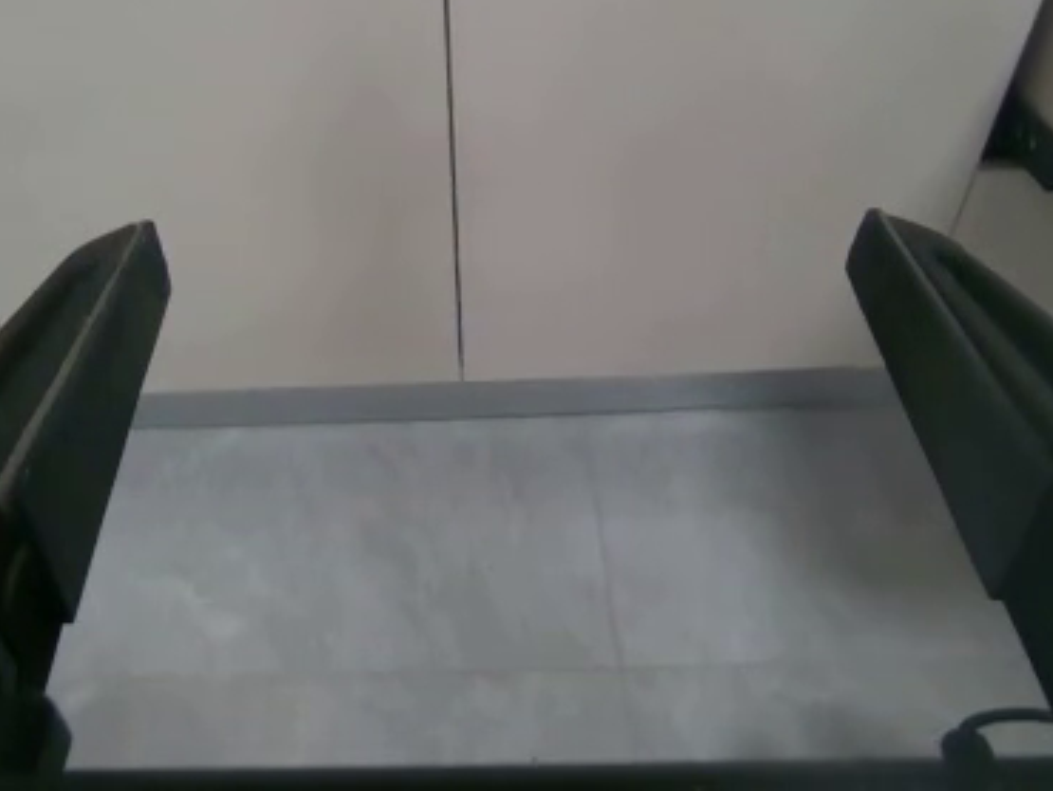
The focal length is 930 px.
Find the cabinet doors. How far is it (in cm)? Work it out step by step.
Pixel: (675, 55)
Opposite edges: (453, 71), (1011, 71)
Size in the image = 1011 - 453 = 558 px
Actual size ~ 41.6 cm
Distance from the camera = focal length * actual size / size in the image = 930 * 41.6 / 558 = 69.3 cm
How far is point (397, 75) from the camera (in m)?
0.674
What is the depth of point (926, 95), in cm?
69.9
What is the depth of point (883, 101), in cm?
70.2
